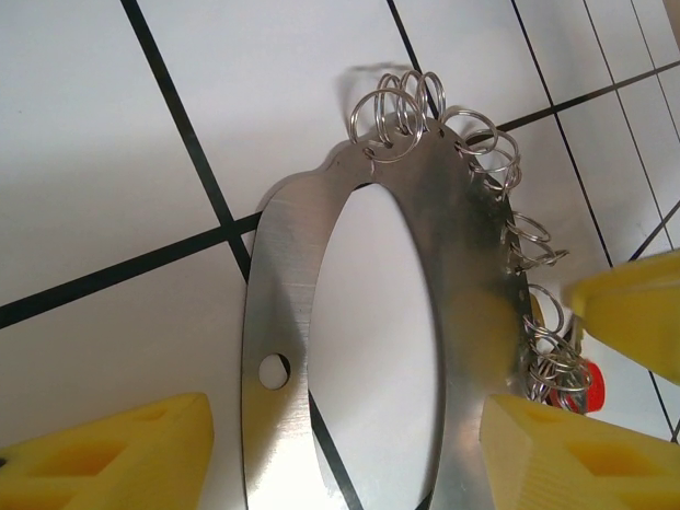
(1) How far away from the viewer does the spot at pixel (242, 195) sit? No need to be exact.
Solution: Depth: 12 centimetres.
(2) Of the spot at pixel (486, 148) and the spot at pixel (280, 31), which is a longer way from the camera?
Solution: My answer is the spot at pixel (486, 148).
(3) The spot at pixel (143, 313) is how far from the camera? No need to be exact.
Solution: 10 centimetres, roughly.
